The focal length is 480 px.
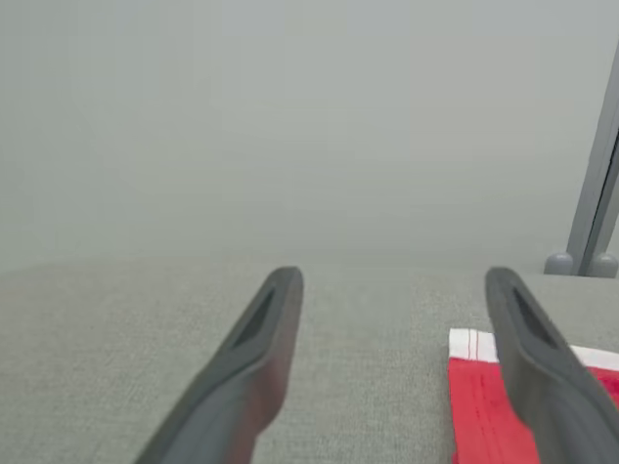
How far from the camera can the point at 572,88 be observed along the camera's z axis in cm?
55.6

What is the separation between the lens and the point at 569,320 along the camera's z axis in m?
0.316

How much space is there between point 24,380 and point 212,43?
1.498ft

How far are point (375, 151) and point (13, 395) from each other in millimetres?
477

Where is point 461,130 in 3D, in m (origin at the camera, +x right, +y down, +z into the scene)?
(0.198, -0.134, 0.612)

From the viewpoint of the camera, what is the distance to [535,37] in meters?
0.542

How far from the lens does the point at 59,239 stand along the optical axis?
825 mm

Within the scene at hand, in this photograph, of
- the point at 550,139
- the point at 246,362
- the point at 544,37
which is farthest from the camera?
the point at 550,139

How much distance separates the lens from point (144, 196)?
757mm

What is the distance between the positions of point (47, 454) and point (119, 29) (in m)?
0.542

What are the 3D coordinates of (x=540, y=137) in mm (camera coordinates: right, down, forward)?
(302, -126, 592)

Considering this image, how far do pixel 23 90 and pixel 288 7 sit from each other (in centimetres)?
37.8

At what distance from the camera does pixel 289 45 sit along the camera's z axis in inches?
24.12

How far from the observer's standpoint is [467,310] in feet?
1.114

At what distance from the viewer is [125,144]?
723mm

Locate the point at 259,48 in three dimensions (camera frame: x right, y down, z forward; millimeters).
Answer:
(-59, -226, 622)

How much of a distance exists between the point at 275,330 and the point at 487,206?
2.045 ft

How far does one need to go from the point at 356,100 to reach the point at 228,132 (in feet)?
0.590

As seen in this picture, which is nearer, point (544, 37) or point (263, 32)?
point (544, 37)

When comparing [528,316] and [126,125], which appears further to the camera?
[126,125]

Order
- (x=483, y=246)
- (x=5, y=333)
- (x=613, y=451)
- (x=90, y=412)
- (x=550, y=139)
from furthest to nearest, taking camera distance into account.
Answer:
(x=483, y=246), (x=550, y=139), (x=5, y=333), (x=90, y=412), (x=613, y=451)

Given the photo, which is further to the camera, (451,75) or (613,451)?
(451,75)

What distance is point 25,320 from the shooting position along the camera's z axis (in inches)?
14.78
